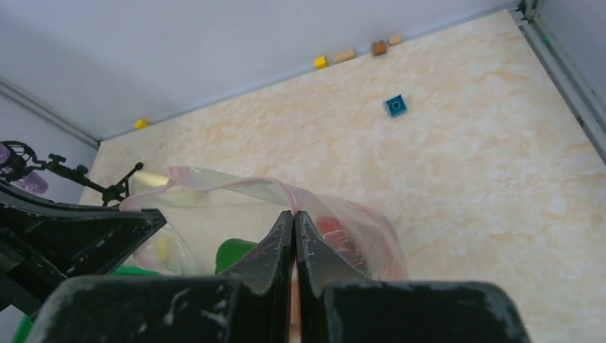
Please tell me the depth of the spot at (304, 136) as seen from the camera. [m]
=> About 0.649 meters from the camera.
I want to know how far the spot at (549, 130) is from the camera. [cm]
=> Maybe 47.0 centimeters.
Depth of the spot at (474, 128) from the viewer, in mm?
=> Estimated at 517 millimeters.
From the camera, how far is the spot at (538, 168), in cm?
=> It's roughly 45.1 centimeters from the lens.
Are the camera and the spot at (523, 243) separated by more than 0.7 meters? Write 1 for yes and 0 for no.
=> 0
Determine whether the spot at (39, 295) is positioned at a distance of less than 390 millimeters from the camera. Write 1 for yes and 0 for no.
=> 1
